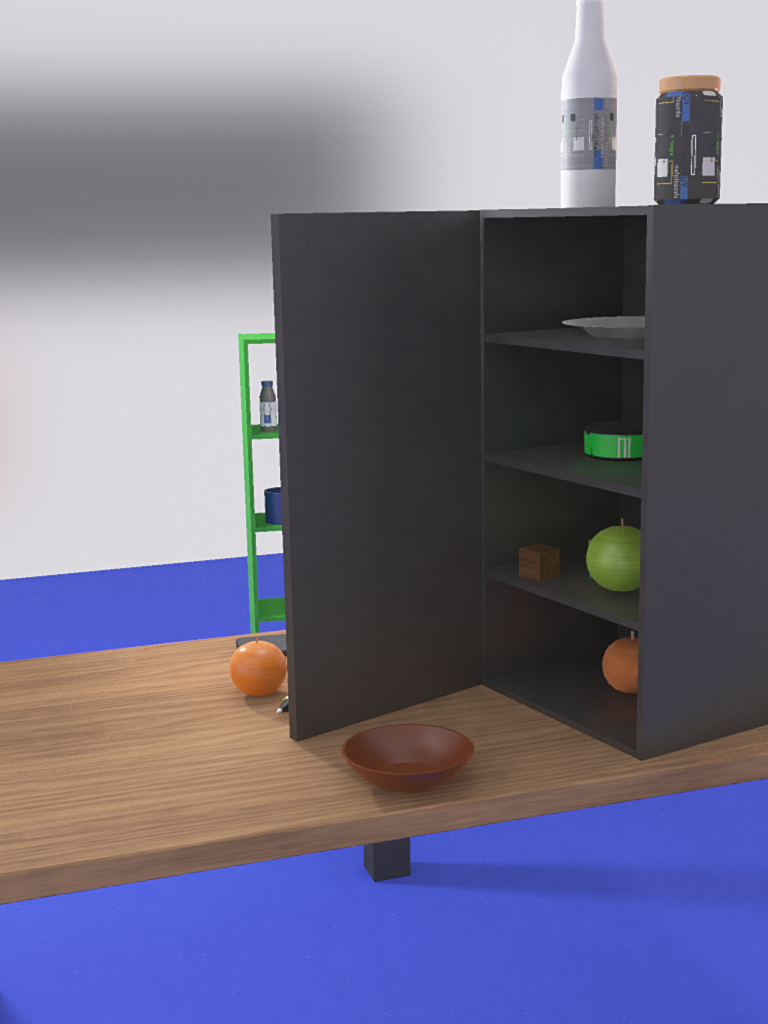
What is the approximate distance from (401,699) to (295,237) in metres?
0.548

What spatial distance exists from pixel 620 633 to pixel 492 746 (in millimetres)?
353

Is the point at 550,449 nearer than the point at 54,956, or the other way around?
the point at 550,449

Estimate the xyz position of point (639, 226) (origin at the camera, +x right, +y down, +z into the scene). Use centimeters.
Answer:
(30.7, -34.4, 163.4)

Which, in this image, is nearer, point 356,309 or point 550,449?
point 356,309

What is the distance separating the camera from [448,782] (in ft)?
4.549

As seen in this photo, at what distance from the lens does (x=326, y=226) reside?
1.416 m

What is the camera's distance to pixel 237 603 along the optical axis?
17.850ft

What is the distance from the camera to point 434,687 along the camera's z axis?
161.7 centimetres

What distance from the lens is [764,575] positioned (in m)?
1.480

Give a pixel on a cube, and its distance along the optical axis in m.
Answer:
[539, 562], 1.571 m

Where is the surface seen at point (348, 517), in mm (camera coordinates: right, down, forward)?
(-39, 6, 1494)

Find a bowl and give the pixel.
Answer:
(407, 756)

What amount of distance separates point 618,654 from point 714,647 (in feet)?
0.501

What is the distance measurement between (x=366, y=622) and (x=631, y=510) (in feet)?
1.304

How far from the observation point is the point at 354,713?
1.543 m

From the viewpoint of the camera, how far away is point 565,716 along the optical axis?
153.8cm

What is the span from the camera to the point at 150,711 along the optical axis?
1.606 m
